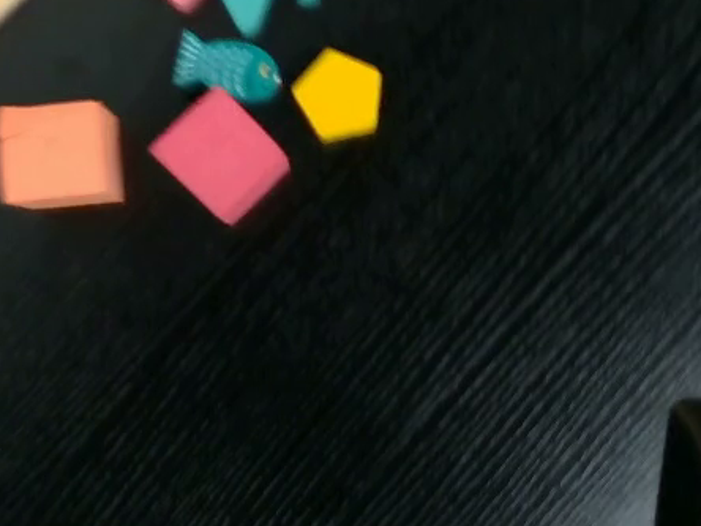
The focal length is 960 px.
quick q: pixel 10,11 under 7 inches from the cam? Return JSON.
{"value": false}
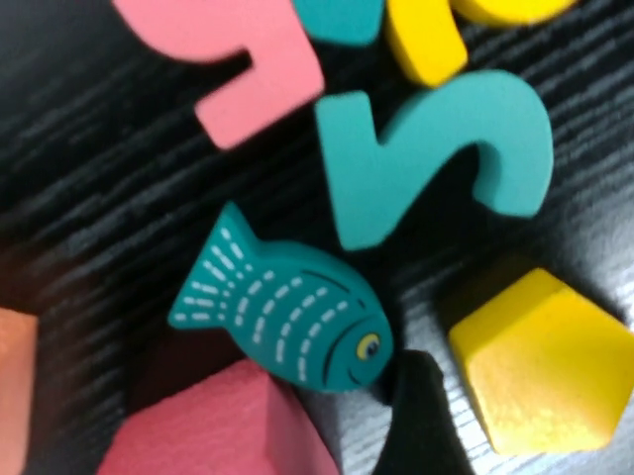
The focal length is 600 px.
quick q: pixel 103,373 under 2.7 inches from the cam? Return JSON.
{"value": false}
